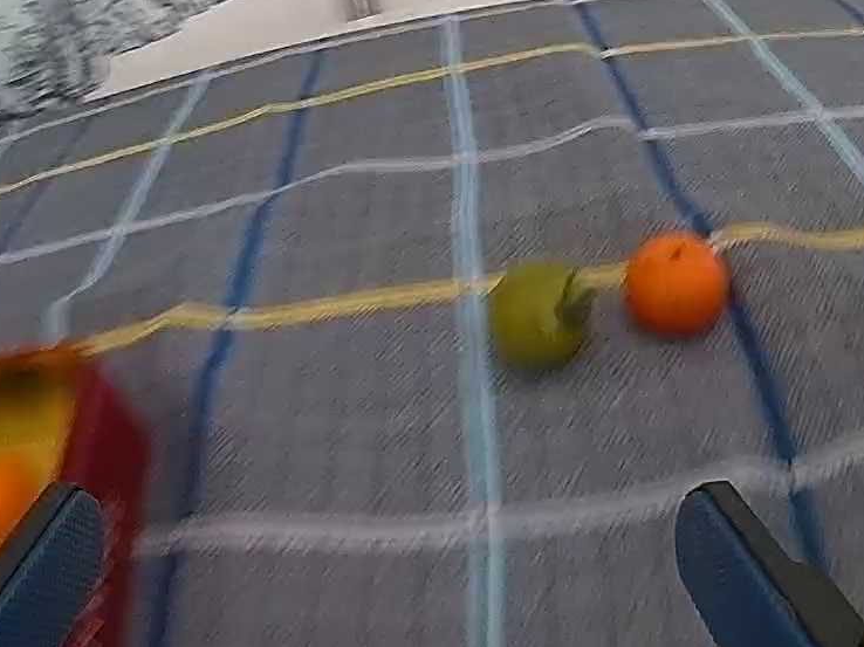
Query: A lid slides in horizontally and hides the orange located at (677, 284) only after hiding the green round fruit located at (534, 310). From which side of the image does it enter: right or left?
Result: left
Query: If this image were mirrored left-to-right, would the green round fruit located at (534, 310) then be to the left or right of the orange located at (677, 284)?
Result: right
